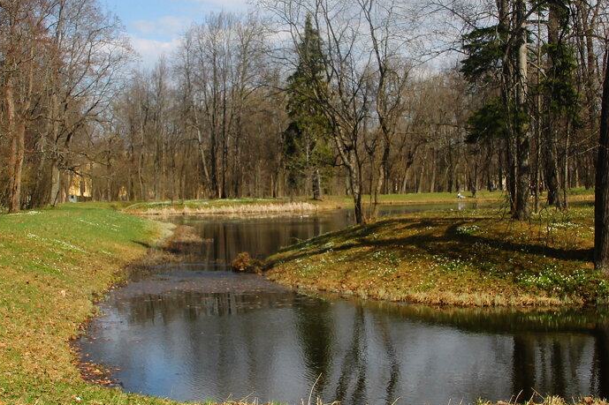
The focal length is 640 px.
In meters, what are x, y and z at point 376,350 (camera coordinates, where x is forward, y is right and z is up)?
(12.31, 1.34, -2.79)

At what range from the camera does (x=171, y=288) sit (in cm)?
1991

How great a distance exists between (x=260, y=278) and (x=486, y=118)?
29.9 feet

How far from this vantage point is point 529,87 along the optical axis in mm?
14160

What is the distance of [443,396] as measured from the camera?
9443 millimetres

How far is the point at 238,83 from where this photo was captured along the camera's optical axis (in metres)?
68.1

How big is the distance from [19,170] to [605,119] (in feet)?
95.1

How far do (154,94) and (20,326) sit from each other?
64130 millimetres

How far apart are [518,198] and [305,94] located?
11273mm

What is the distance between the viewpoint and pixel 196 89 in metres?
70.5

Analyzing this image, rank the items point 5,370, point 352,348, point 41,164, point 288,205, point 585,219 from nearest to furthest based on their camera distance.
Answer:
point 5,370, point 352,348, point 585,219, point 41,164, point 288,205

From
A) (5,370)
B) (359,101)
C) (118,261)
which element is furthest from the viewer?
(359,101)

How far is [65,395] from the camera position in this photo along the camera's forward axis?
789 centimetres

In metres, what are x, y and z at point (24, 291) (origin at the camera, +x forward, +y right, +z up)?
(14.53, -6.46, -2.05)

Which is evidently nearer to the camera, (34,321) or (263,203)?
(34,321)

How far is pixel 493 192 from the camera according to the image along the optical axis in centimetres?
5686

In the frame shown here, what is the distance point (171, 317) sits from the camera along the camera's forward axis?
1588 cm

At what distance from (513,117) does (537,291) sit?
4.82 m

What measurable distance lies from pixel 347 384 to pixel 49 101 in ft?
128

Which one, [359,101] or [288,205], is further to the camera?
[288,205]

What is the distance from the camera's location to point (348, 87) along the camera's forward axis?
26.7 metres

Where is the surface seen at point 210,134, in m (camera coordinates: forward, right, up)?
(71.34, -10.64, 7.72)

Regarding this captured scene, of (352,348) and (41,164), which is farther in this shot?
(41,164)
